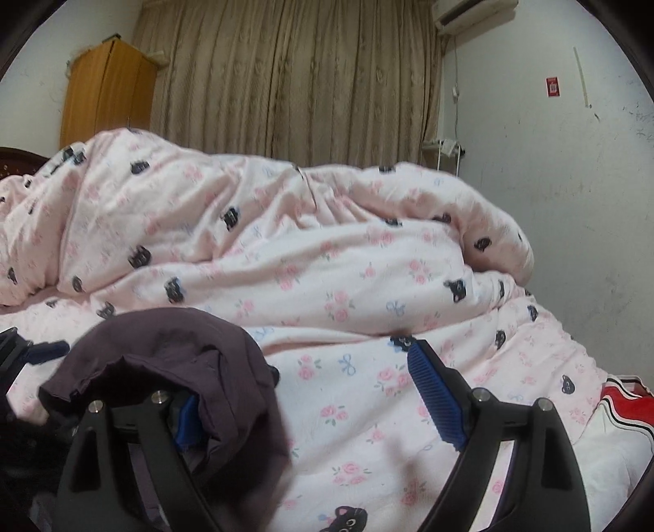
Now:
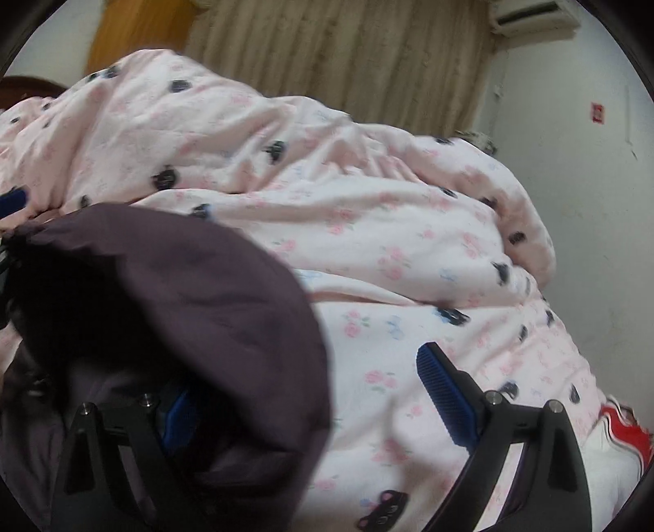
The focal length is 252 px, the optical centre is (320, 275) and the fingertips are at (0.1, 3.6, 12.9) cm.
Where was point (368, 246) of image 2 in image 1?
[314, 295]
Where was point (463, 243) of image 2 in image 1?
[409, 271]
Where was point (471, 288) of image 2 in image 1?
[424, 313]
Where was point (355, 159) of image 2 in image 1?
[306, 207]
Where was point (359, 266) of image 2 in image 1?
[308, 314]
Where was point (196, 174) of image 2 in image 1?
[165, 250]
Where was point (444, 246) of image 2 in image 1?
[388, 280]
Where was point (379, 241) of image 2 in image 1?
[323, 288]
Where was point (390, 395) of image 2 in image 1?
[344, 425]
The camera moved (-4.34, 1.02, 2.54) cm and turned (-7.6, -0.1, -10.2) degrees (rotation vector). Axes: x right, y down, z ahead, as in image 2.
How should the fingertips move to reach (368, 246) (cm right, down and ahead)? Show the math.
Match in image 1: (314, 295)
Lens distortion: small
With the camera's turn undone = (314, 295) rotated by (7.6, 0.1, 10.2) degrees = (314, 260)
Shift in x = 314 − 368 = -54 px
Pixels from centre = 314 − 320 = -6 px
Depth = (focal length × move right − pixels from centre × move ahead) ÷ shift = (252 × (-4.34) − (-6) × 2.54) ÷ (-54) = (-1093.68 − (-15.24)) ÷ (-54) = -1078.44 ÷ (-54) = 20.0 cm
Right of the camera = (x − centre x) × depth ÷ focal length = (368 − 320) × 20.0 ÷ 252 = 3.8 cm
Down from the camera = (y − centre y) × depth ÷ focal length = (246 − 275) × 20.0 ÷ 252 = -2.3 cm
From the fingertips = (right, down, depth) − fingertips = (3.8, -2.3, 20.0) − (0.1, 3.6, 12.9) = (3.7, -5.9, 7.1) cm
Between the fingers? no
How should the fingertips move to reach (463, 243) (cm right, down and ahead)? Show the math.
Match in image 1: (409, 271)
Lens distortion: too large to triangulate
Depth ≈ 19.9 cm
Right of the camera ≈ 12.8 cm
Down from the camera ≈ -2.9 cm
From the fingertips = (right, down, depth) − fingertips = (12.8, -2.9, 19.9) − (0.1, 3.6, 12.9) = (12.7, -6.5, 7.0) cm
Between the fingers? no
